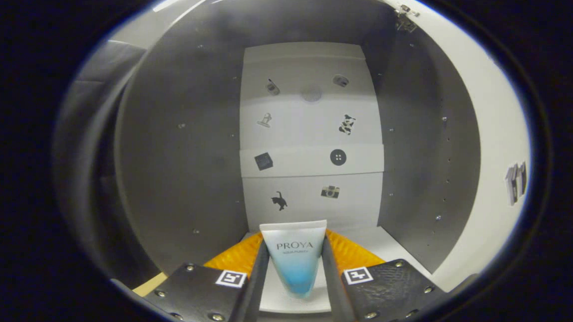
How far do you reckon pixel (196, 117) is from pixel (432, 124)? Measure in cm. Digits only.

33.9

Give me the depth of the open cabinet at (181, 130). Measure in cm. Digits only.

17.1

I'm wondering how far the white-to-blue cosmetic tube at (295, 257) is from the open cabinet at (181, 130). Measure in cm. Digits only.

20.1

Let me know the depth of pixel (316, 190). Measure in cm. Digits only.

36.3

Between pixel (373, 147) and the white-to-blue cosmetic tube at (295, 257), which is nearer the lens?

white-to-blue cosmetic tube at (295, 257)

Answer this for the image: pixel (294, 63) closer to the camera than pixel (432, 124)?

No

am i right that pixel (321, 185) is further from camera than pixel (196, 117)

Yes

Camera-to-pixel (258, 109) range? Measure in cm. Digits only.

36.9

